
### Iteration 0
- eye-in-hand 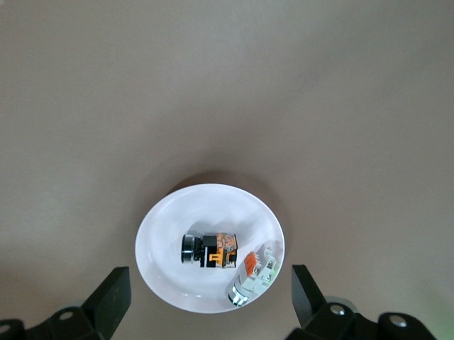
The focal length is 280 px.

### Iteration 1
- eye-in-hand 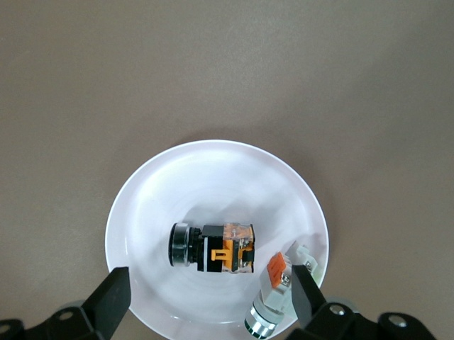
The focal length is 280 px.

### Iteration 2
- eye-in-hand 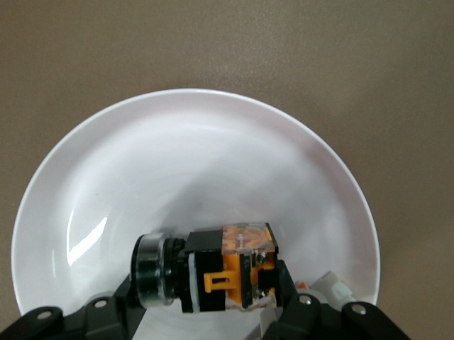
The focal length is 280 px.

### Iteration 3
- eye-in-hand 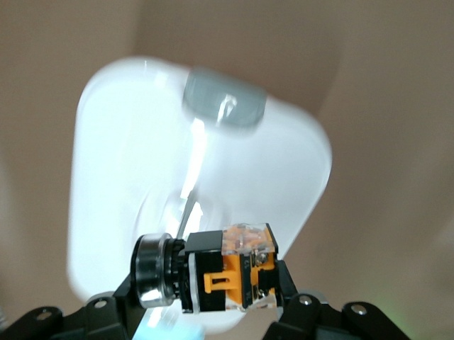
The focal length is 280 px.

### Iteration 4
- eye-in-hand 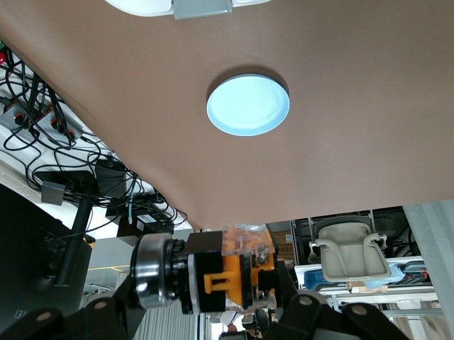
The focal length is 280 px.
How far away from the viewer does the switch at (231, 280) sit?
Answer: It's roughly 12.1 centimeters from the lens.
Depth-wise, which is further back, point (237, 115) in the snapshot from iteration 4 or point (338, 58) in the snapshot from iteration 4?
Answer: Point (237, 115) in the snapshot from iteration 4, it's more distant.
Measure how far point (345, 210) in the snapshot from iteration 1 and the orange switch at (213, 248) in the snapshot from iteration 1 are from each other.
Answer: About 12.0 centimeters apart.
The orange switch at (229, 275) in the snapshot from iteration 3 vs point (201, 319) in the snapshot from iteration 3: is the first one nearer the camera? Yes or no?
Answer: Yes
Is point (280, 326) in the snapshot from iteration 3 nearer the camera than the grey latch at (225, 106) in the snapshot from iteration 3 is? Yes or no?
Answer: Yes
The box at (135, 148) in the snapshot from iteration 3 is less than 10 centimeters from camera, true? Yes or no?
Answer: No
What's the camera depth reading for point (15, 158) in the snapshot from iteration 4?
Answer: Close to 80.6 centimeters.
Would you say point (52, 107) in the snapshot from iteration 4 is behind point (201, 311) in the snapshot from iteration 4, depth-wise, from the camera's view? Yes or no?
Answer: Yes
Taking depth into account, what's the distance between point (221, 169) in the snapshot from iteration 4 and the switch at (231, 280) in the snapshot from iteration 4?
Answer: That's roughly 75.8 centimeters.
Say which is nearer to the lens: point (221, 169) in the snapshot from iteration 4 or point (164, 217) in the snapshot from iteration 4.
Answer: Point (221, 169) in the snapshot from iteration 4 is nearer the lens.
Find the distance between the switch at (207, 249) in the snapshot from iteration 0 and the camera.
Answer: 32.0 centimeters or so.
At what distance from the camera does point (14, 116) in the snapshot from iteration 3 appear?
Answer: It's 40.4 centimeters away.
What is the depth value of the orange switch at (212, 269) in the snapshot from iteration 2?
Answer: Around 12.2 centimeters.
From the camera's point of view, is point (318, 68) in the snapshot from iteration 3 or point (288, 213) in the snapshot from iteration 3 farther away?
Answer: Point (318, 68) in the snapshot from iteration 3 is more distant.
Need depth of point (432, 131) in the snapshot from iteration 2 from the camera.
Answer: It's roughly 14.5 centimeters from the lens.
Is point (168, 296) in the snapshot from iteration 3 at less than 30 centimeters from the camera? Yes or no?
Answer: Yes
